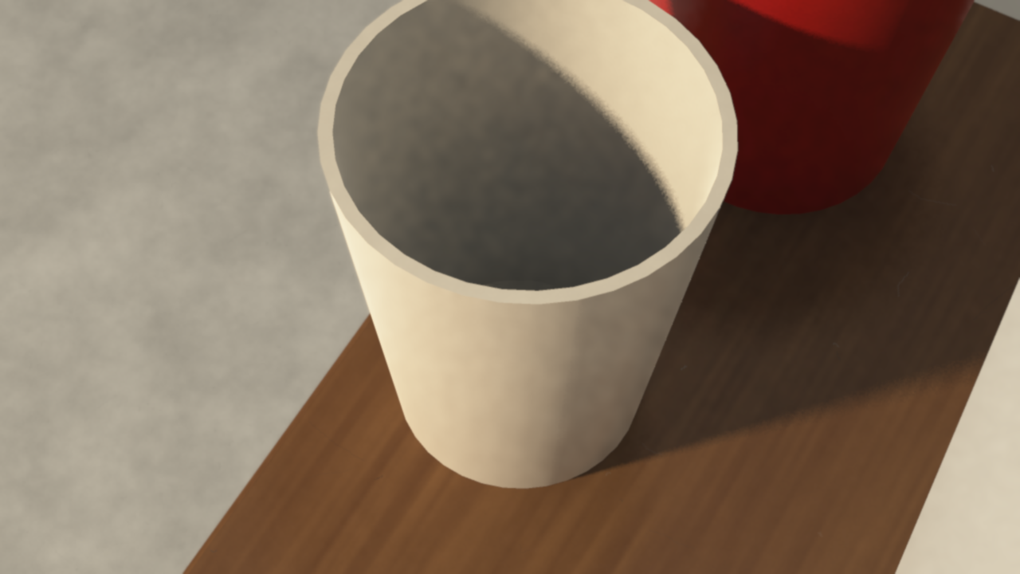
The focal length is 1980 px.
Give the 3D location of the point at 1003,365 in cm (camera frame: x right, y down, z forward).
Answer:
(7.0, 1.1, 28.2)

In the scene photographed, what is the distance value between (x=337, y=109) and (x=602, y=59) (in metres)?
0.064

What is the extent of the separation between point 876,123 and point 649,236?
6.7cm

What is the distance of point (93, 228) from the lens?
1.518 metres

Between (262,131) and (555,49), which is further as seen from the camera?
(262,131)

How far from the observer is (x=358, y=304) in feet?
4.867

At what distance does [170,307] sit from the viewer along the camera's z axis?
1480 millimetres

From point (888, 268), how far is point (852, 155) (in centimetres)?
3.3

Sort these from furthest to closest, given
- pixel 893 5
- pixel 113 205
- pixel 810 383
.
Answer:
pixel 113 205
pixel 810 383
pixel 893 5

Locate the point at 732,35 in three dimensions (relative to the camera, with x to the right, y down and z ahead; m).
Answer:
(0.050, -0.056, 0.442)

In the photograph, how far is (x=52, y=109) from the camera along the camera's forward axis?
62.19 inches

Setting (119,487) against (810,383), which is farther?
(119,487)

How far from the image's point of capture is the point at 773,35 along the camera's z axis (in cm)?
43.5

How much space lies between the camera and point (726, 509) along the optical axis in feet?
1.517

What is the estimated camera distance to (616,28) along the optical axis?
1.379 ft

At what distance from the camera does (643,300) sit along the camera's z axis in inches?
15.27

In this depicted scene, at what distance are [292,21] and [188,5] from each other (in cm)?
8.8
